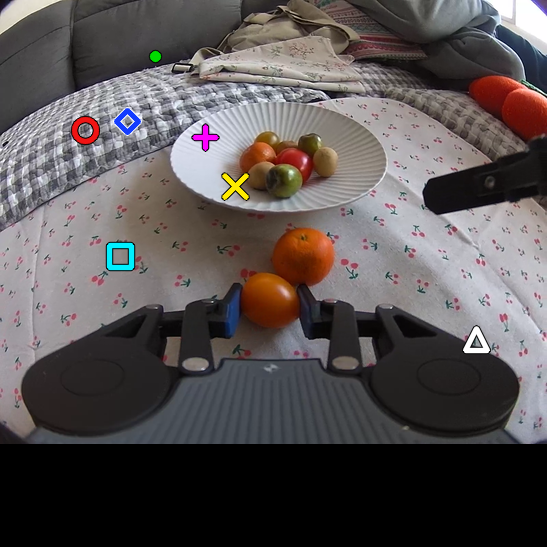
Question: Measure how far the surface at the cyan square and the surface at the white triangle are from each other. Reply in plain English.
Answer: The surface at the cyan square and the surface at the white triangle are 30.3 centimeters apart.

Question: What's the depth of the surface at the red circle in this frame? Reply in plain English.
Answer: Seen from the camera, the surface at the red circle lies at a depth of 26.7 centimeters.

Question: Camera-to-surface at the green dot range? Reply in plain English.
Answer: Seen from the camera, the surface at the green dot lies at a depth of 57.1 centimeters.

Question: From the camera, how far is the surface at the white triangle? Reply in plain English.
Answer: Measured from the camera, the surface at the white triangle is 13.5 centimeters away.

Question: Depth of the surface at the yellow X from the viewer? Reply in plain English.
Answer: The distance from the camera to the surface at the yellow X is 22.5 centimeters.

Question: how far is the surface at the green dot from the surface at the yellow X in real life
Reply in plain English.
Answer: A straight line from the surface at the yellow X to the surface at the green dot would be 66.5 centimeters long.

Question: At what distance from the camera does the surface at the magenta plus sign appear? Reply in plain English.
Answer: In this image, the depth of the surface at the magenta plus sign is roughly 26.9 centimeters.

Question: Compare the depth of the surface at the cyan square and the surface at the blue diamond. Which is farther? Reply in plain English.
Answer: Between the surface at the cyan square and the surface at the blue diamond, the object deeper in the scene is the surface at the blue diamond.

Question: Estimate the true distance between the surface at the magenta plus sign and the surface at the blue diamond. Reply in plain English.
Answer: From the surface at the magenta plus sign to the surface at the blue diamond it is 13.4 centimeters.

